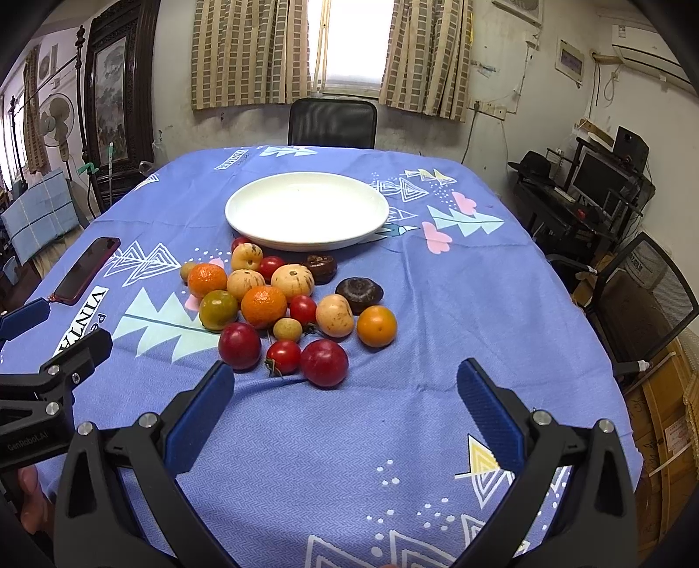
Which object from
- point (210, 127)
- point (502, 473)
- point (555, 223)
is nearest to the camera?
point (502, 473)

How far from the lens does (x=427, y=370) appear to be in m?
0.23

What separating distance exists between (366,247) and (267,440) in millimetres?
278

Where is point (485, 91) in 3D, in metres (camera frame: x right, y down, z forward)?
(0.804, -1.124, 1.090)

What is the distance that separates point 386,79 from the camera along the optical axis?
1038 millimetres

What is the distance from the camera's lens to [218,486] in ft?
0.46

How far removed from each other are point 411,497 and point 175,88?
195.3 centimetres

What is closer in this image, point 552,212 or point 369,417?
point 369,417

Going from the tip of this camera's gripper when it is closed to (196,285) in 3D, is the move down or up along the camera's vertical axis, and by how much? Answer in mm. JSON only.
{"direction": "up", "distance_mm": 37}

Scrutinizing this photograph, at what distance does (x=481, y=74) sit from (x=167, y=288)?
5.670 feet

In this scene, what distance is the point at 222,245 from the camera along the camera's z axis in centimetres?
35.6

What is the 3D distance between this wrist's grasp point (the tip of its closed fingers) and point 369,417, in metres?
0.10

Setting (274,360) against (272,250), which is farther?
(272,250)

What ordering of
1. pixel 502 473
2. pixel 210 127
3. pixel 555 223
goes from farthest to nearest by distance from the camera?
1. pixel 210 127
2. pixel 555 223
3. pixel 502 473

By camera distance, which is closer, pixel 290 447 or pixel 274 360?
pixel 290 447

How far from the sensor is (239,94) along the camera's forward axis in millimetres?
1121

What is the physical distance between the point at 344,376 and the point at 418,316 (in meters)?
0.11

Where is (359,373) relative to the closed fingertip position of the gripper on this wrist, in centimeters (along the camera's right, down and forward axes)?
(1.0, 4.1, 9.8)

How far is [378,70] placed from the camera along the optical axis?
1102 millimetres

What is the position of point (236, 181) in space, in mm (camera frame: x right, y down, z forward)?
(-241, -227, 524)

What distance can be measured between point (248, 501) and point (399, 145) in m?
1.64

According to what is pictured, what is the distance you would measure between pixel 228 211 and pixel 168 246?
112 mm

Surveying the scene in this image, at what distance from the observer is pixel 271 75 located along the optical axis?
3.325 ft

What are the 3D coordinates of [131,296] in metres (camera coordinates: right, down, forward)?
(-0.275, 0.015, 0.263)

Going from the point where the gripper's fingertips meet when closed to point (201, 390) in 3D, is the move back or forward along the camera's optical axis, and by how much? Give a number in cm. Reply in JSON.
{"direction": "back", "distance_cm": 5.1}

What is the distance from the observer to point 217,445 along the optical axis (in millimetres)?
163

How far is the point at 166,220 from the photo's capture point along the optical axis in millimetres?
395
